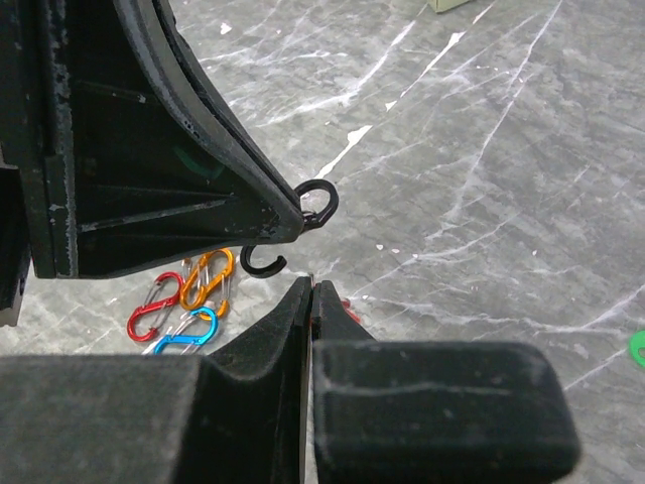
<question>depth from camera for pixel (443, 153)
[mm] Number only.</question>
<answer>285</answer>
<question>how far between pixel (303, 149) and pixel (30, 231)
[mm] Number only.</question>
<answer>225</answer>
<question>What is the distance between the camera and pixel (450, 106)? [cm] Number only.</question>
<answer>29.9</answer>
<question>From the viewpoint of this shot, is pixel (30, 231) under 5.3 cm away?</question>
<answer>Nope</answer>
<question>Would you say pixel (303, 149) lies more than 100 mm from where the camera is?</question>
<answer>Yep</answer>
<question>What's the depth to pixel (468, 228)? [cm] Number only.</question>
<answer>26.2</answer>
